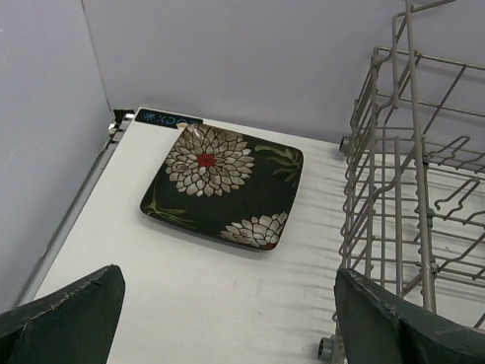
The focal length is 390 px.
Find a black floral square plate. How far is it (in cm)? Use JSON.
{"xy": [225, 184], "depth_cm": 56.0}
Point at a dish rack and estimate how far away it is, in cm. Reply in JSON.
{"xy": [452, 224], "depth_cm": 54.8}
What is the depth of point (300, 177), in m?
0.563
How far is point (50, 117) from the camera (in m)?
0.492
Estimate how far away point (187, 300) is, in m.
0.466
